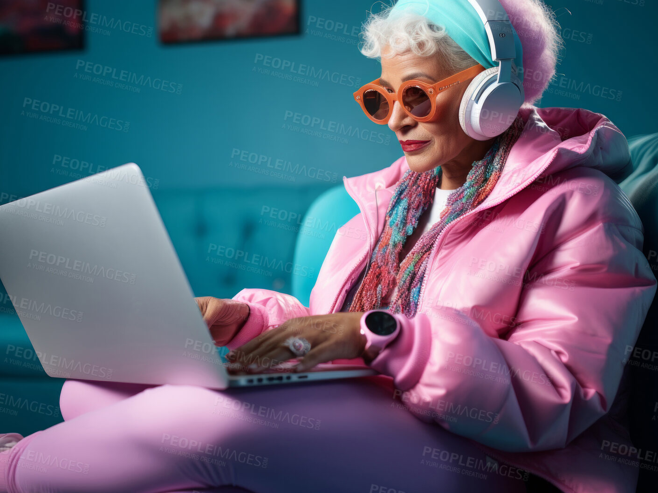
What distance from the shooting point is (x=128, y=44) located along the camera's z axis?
2.59 meters

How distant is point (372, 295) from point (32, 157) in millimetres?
2191

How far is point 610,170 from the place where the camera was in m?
1.06

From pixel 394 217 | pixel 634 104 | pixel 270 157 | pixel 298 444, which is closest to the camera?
pixel 298 444

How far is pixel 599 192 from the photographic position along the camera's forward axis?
0.93m

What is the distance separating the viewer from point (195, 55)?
8.39ft

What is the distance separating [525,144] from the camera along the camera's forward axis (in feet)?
3.48

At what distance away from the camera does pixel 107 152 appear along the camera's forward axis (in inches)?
103

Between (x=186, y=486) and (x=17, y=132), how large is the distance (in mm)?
2495

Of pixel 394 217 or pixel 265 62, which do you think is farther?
pixel 265 62

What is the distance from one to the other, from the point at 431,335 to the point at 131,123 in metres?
2.21

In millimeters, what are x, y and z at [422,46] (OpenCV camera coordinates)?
(172, -369, 1074)

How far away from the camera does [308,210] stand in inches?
82.1

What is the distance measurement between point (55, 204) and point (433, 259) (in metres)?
0.63

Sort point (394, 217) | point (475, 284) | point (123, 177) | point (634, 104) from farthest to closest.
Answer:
point (634, 104)
point (394, 217)
point (475, 284)
point (123, 177)

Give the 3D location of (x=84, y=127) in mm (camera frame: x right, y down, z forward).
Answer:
(-1137, -554, 2627)

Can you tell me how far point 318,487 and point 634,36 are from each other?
79.4 inches

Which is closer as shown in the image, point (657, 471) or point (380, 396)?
point (380, 396)

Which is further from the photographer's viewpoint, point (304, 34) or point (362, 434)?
point (304, 34)

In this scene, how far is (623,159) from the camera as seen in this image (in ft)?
3.46

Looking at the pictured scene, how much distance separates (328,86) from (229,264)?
89 cm

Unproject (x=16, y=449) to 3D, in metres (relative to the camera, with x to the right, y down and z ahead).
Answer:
(-0.43, 0.28, 0.77)

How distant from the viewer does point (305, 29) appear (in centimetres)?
245
